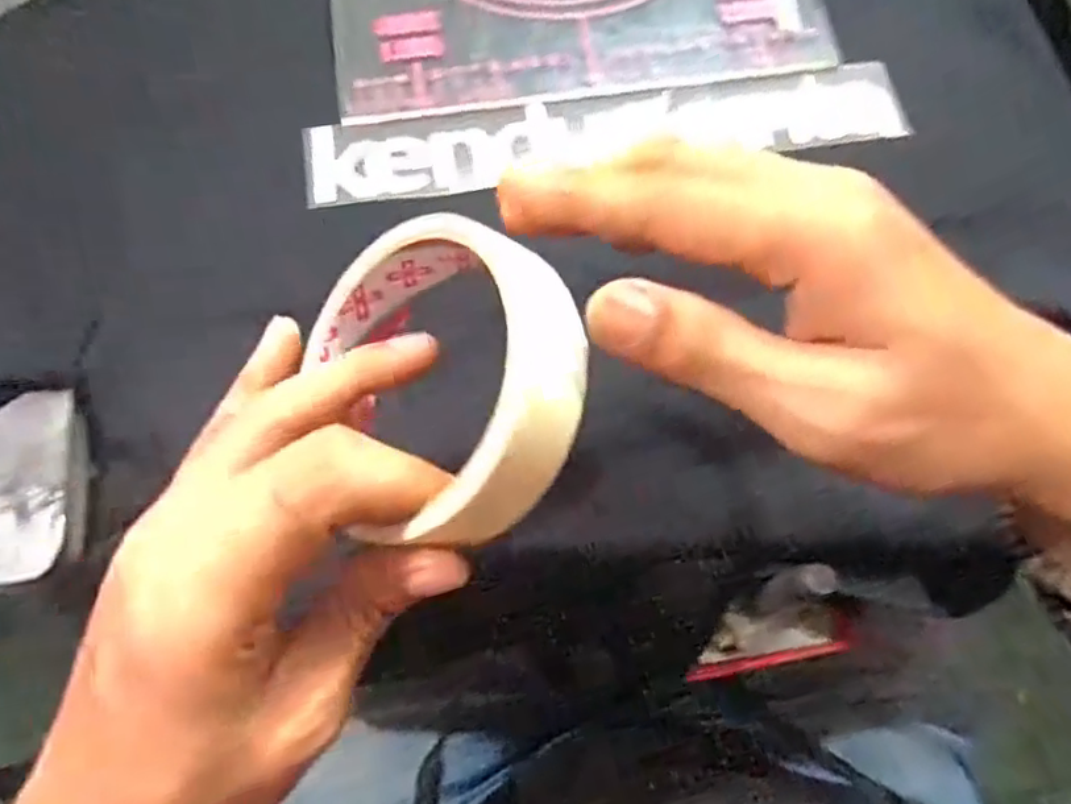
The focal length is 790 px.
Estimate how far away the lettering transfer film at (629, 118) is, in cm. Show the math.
Edge pixels: (306, 168), (898, 99)
True size: about 29.8 cm
Size in pixels = sqrt((898 - 306)^2 + (168 - 99)^2) = 596 px
Distance = focal length * true size / size in pixels = 790 * 29.8 / 596 = 39.5 cm
